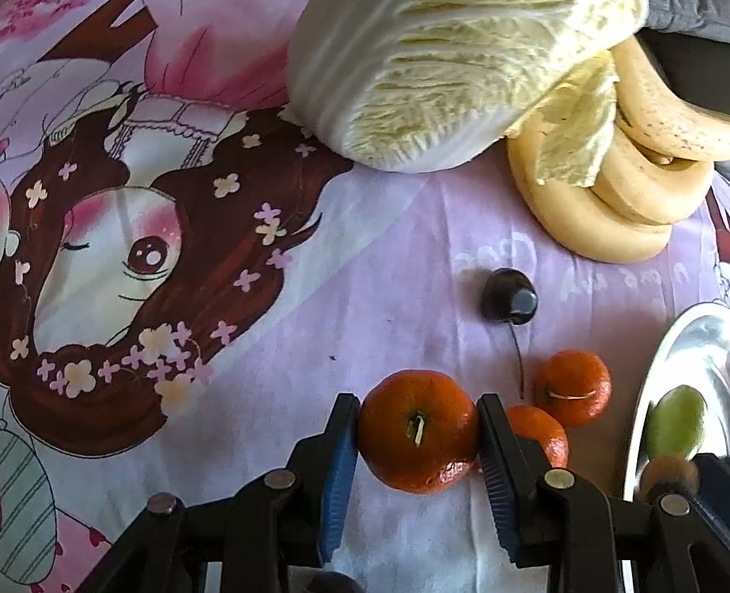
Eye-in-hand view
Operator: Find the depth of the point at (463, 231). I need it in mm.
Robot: Its depth is about 193 mm.
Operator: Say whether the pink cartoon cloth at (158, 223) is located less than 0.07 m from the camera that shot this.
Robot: No.
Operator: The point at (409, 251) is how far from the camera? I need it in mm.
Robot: Approximately 185 mm.
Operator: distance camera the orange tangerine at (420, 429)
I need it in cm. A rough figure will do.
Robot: Somewhere near 10 cm.
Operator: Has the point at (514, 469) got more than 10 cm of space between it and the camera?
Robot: No.
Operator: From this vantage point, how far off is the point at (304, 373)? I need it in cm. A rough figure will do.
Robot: Approximately 16 cm.
